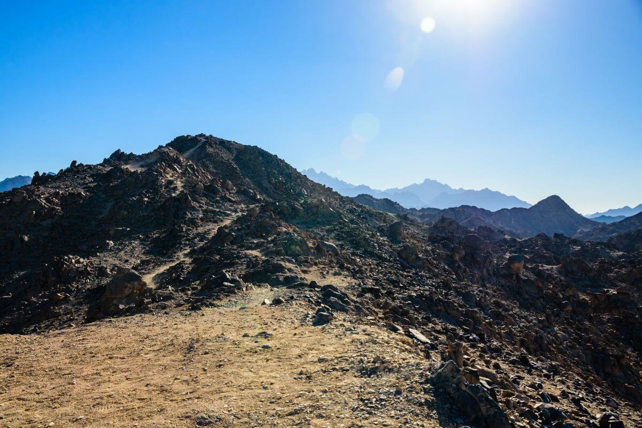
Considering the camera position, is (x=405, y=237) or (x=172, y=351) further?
(x=405, y=237)

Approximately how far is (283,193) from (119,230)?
94.1 ft

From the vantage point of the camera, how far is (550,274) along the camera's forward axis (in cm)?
4369

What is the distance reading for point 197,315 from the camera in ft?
51.4

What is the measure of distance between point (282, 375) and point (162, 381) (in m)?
3.50

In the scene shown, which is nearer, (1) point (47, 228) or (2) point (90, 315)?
(2) point (90, 315)

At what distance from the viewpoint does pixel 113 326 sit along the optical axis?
15492mm

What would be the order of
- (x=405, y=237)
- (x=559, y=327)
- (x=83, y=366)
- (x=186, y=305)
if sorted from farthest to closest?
(x=405, y=237)
(x=559, y=327)
(x=186, y=305)
(x=83, y=366)

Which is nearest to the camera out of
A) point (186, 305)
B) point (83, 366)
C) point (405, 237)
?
point (83, 366)

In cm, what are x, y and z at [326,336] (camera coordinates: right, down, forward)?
(20, 445, 1247)

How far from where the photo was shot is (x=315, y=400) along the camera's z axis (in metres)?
8.44

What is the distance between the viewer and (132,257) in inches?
1084

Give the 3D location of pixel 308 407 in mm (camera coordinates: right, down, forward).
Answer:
(-288, 4627, 8188)

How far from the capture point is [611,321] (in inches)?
1332

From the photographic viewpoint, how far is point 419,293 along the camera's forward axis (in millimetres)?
24062

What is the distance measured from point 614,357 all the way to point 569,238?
5300 centimetres

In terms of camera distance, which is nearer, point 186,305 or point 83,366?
point 83,366

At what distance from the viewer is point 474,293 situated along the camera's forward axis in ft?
94.8

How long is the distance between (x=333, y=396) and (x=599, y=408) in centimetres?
1499

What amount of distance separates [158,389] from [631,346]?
38.5 meters

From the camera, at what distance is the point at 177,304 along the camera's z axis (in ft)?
58.1

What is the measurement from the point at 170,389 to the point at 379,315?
34.3ft

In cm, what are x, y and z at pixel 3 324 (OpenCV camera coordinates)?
(-1876, 653, 2022)
